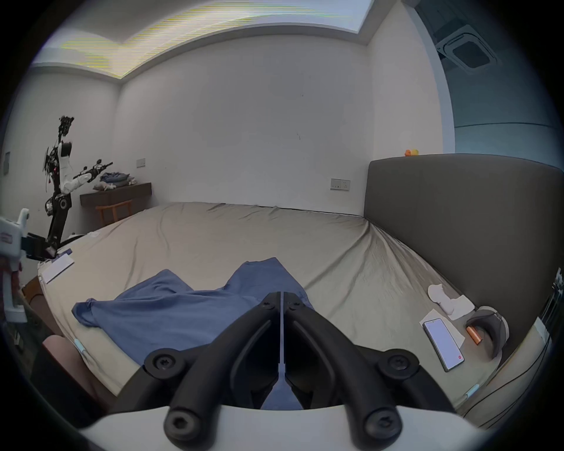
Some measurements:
From where this photo was taken, how far away is pixel (236, 200)? Answer in m. Answer in a sentence. Answer: The camera is separated from pixel (236, 200) by 1.496 m.
From where this photo was taken, how far away is pixel (295, 107)? Answer in m. Answer in a sentence. Answer: The camera is separated from pixel (295, 107) by 1.207 m.
From where this photo was taken, how far away is the shirt at (171, 311)? Answer in m. Answer in a sentence. Answer: The camera is separated from the shirt at (171, 311) by 0.319 m.
From where this photo was taken, how far away is pixel (239, 304)? Answer in m. Answer in a sentence. Answer: The camera is separated from pixel (239, 304) by 0.383 m.
From where this photo was taken, how far away is pixel (389, 147)? Answer in m. Answer in a sentence. Answer: The camera is separated from pixel (389, 147) by 0.996 m.
From where this photo was taken, how far away is pixel (384, 237)? Answer in m. Answer in a sentence. Answer: The camera is separated from pixel (384, 237) by 0.878 m.
Check: pixel (283, 206) nearer than 0.87 m to camera? Write 1 for yes and 0 for no. Answer: 0
Work out how far the shirt at (171, 311) is from pixel (384, 237). Answer in m. Answer in a sentence. Answer: The straight-line distance between the shirt at (171, 311) and pixel (384, 237) is 1.057 m.
